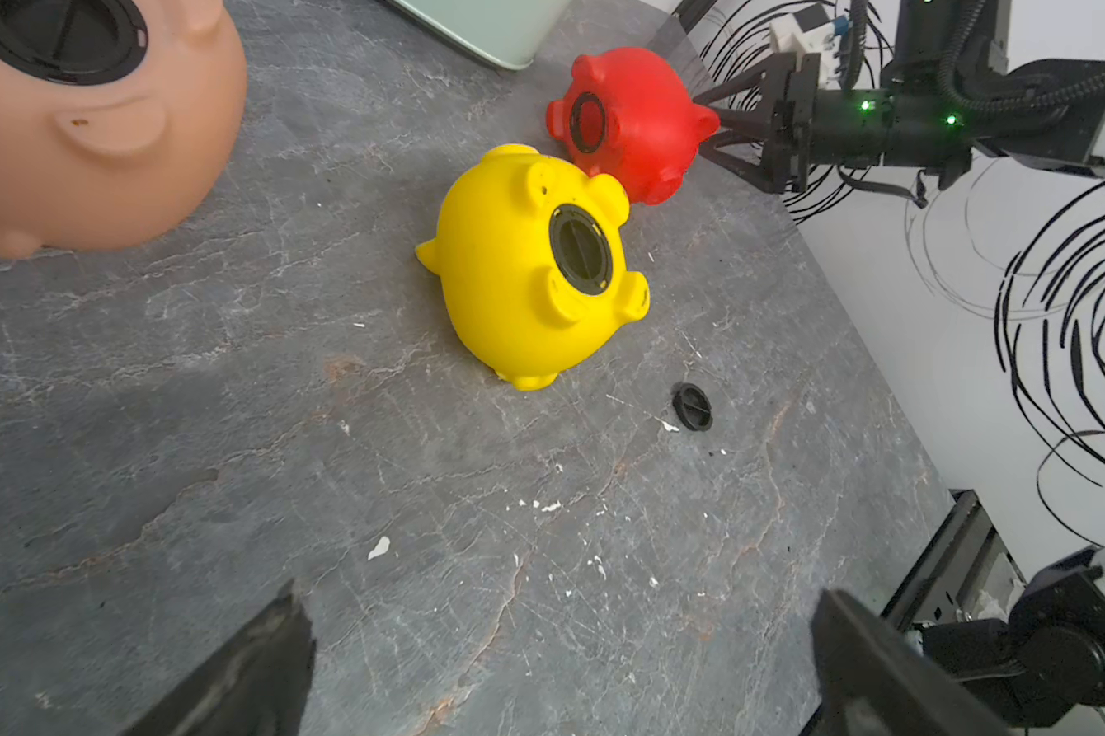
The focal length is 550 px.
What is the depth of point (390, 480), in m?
0.26
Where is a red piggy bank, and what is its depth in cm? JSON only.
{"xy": [627, 119], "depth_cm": 42.5}
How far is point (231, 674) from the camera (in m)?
0.07
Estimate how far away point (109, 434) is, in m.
0.21
